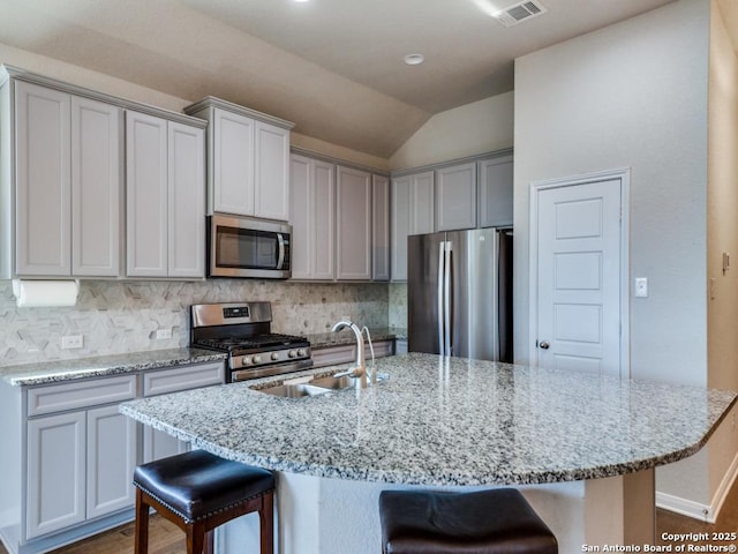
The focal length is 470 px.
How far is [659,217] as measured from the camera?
111 inches

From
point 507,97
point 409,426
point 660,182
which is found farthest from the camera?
point 507,97

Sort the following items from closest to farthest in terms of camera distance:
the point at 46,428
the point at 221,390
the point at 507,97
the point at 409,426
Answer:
1. the point at 409,426
2. the point at 221,390
3. the point at 46,428
4. the point at 507,97

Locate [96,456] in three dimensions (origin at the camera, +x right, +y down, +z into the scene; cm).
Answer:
(-145, 95, 250)

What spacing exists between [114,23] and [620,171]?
3.19 metres

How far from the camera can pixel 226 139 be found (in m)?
3.31

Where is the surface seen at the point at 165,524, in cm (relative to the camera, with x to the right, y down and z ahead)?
(-114, 138, 263)

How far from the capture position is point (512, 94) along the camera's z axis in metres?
4.14

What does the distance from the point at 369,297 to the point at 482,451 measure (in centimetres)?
381

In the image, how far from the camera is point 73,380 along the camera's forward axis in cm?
242

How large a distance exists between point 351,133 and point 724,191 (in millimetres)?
3029

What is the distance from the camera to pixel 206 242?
326 centimetres

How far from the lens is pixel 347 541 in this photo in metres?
1.43

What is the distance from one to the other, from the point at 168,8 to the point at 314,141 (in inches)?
72.9

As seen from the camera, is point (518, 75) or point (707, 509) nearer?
point (707, 509)

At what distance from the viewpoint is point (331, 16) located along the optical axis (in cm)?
296

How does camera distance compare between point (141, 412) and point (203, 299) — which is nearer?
point (141, 412)

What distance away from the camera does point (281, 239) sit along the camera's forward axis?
368 cm

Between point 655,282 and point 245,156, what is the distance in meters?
2.83

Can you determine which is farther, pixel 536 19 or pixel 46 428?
pixel 536 19

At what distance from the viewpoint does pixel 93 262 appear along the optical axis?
8.91 ft

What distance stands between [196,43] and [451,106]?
7.93 feet

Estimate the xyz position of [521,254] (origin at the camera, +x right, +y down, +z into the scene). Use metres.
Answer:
(1.11, -0.16, 3.43)
